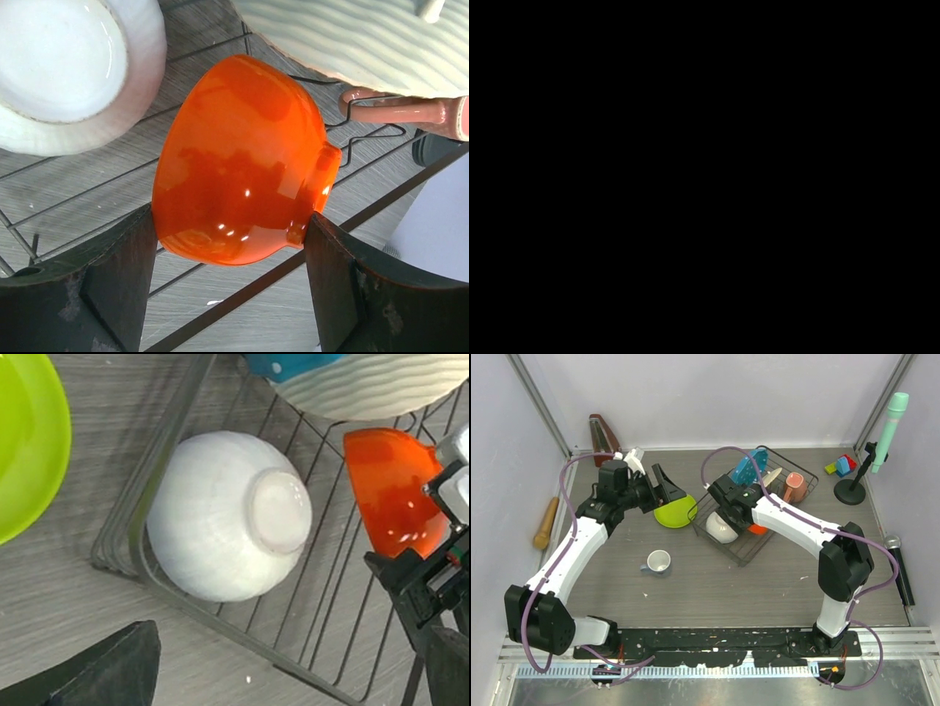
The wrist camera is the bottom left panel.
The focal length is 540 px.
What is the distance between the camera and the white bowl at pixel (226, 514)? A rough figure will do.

32 cm.

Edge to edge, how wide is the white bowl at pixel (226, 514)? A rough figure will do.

10 cm.

